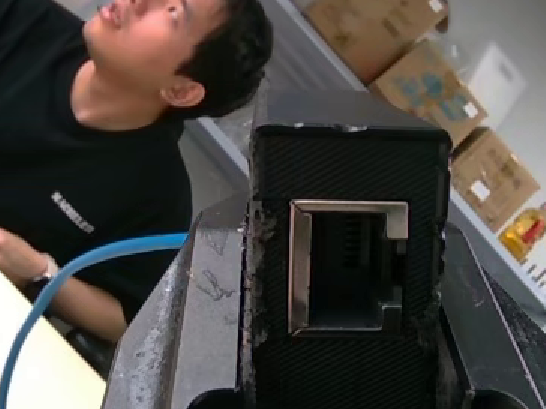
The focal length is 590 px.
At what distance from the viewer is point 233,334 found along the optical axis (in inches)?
2.62

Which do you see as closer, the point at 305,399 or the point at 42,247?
the point at 305,399

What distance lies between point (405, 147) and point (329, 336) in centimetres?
2.2

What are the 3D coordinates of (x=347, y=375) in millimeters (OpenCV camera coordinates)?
(8, 19, 67)

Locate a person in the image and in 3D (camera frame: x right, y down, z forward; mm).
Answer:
[47, 134], at (-332, -104, 852)

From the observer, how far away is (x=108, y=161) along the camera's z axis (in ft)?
2.93

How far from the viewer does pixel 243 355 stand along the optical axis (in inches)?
2.58

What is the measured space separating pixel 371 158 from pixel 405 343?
0.069ft

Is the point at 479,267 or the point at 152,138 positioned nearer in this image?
the point at 479,267

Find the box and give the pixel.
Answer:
(402,11)

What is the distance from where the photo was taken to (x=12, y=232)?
33.65 inches

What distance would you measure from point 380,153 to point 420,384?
0.03 meters

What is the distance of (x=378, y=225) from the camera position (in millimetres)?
67

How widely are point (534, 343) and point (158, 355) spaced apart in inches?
1.70

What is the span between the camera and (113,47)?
0.80m

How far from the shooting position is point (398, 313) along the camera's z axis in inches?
2.61

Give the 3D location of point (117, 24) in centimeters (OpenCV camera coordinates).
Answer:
(-21.5, -24.9, 79.7)

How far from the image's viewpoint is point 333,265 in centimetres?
6.8
